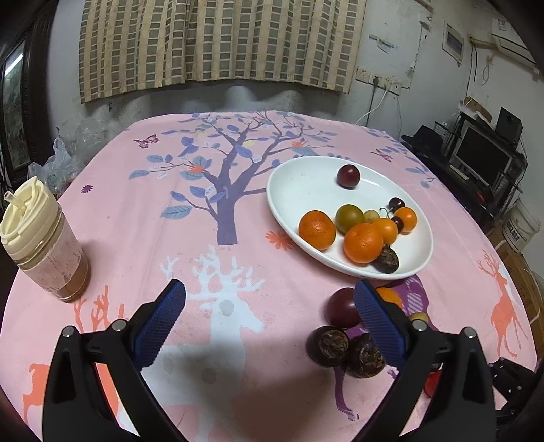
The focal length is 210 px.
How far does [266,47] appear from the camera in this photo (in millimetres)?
679

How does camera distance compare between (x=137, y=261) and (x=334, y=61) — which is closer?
(x=137, y=261)

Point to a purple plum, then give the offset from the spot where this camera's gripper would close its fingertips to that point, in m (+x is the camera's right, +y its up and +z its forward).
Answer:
[341,307], offset (0.062, -0.037, 0.030)

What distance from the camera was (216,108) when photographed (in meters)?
0.93

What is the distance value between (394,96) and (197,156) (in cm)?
127.0

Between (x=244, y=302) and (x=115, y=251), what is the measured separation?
166mm

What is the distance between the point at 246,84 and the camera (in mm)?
868

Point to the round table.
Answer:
(135, 203)

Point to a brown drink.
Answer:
(40, 241)

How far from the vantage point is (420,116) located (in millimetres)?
1007

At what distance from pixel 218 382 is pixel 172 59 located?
0.97 meters

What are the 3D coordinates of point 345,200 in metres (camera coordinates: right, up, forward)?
(0.122, 0.038, 0.318)

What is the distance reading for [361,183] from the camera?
1.151 feet

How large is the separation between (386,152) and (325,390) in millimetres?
613

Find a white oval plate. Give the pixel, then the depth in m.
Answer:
(299, 190), 0.316 m

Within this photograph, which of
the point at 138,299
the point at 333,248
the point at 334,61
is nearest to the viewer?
the point at 138,299

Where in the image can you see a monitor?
(482, 156)

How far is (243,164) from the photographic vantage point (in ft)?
1.20

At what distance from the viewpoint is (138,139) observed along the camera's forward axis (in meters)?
0.41

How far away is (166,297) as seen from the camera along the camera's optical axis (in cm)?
8.7

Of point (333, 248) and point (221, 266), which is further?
point (333, 248)

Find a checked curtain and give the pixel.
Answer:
(221, 44)

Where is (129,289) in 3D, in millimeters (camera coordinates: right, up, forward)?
(-143, -67, 172)
